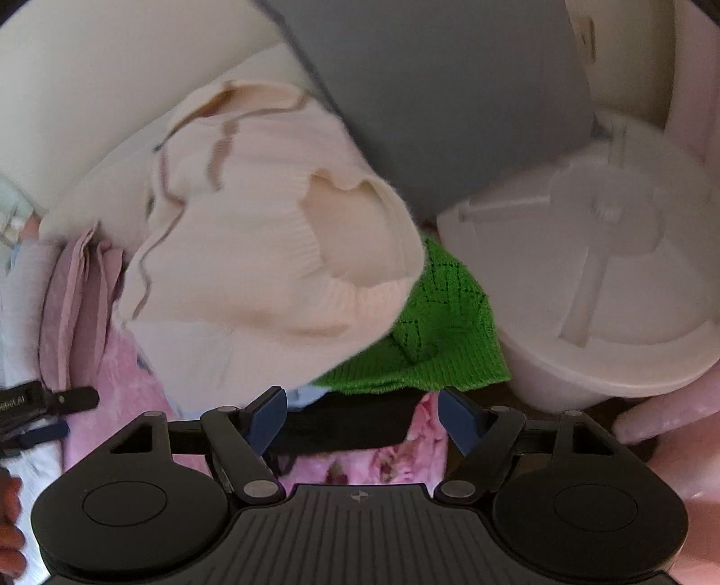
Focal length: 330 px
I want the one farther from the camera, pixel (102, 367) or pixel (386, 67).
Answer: Pixel (102, 367)
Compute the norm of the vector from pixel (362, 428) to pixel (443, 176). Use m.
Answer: 0.371 m
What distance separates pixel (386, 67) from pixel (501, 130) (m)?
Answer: 0.191 m
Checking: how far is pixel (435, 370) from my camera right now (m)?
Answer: 0.302 m
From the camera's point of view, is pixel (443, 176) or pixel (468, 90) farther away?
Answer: Pixel (443, 176)
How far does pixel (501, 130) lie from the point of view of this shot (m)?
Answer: 0.413 m
